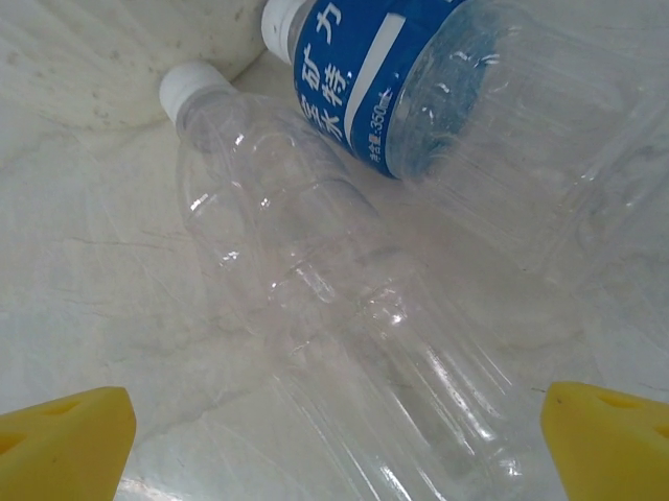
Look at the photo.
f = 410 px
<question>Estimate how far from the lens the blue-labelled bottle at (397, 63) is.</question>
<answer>11.9 centimetres</answer>
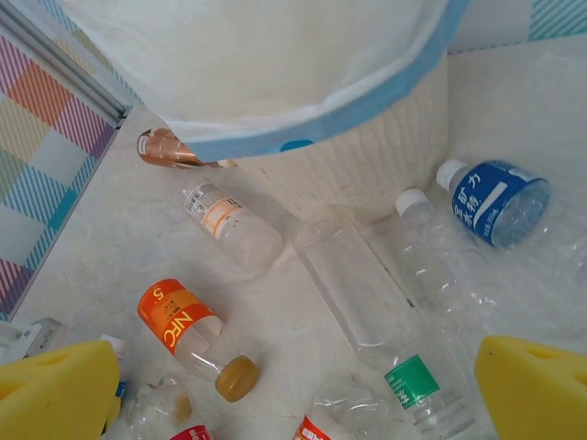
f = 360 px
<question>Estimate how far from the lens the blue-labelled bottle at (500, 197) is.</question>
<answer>27.9 centimetres</answer>
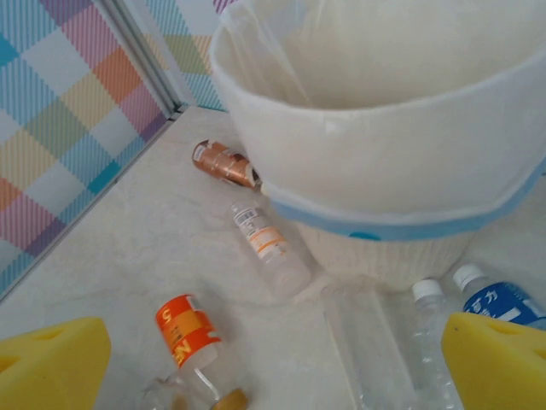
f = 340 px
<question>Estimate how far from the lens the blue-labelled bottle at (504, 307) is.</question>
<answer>31.7 centimetres</answer>
